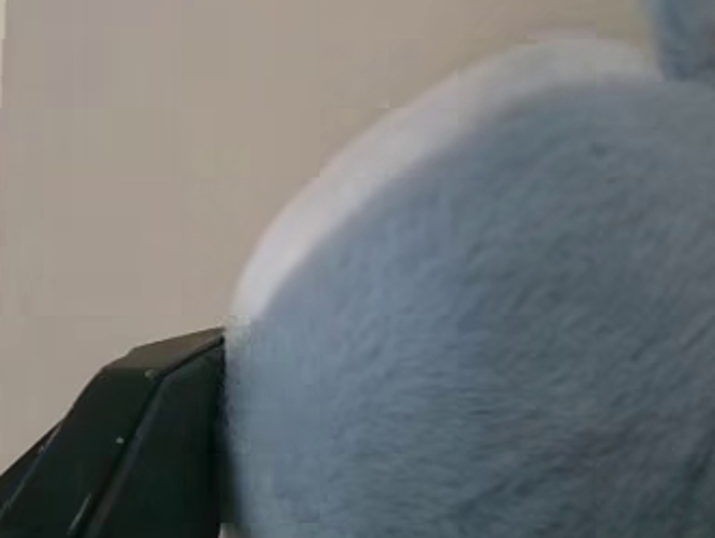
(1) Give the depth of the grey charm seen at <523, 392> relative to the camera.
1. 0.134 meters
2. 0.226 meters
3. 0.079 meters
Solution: 3
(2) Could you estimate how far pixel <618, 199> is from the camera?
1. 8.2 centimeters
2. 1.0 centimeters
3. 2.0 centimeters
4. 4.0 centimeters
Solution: 1
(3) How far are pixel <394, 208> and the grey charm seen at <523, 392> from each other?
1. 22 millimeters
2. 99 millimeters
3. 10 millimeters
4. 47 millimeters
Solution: 1
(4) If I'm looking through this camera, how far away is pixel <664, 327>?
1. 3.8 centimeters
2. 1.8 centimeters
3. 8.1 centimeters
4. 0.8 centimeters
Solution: 3
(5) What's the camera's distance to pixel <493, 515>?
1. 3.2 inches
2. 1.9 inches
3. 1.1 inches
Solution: 1
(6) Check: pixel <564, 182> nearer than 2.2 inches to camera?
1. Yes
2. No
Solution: 2
